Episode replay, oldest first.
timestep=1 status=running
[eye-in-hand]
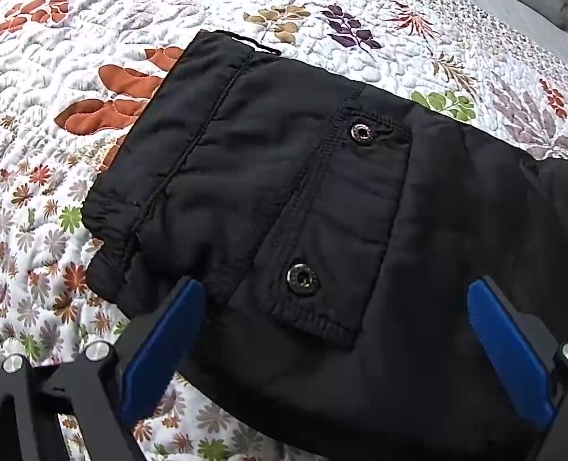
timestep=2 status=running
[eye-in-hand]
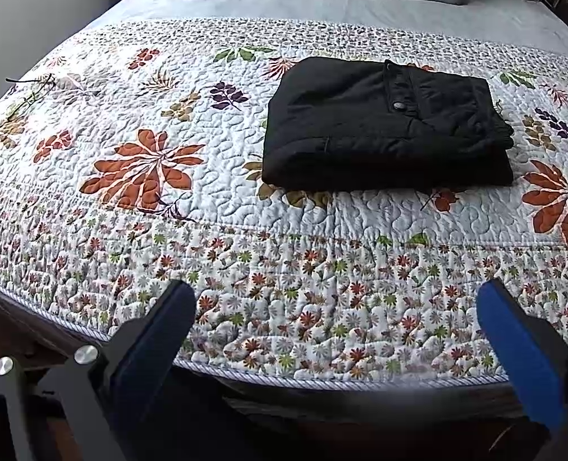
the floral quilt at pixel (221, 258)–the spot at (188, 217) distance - 7.3 cm
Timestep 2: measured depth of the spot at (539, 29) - 76.2 cm
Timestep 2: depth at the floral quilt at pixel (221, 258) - 36.7 cm
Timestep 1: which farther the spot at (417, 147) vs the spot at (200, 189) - the spot at (417, 147)
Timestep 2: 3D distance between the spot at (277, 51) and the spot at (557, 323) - 70.4 cm
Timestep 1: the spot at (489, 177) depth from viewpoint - 18.2 cm
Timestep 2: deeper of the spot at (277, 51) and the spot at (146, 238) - the spot at (277, 51)
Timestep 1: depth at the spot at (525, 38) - 50.5 cm
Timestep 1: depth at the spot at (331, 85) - 18.0 cm
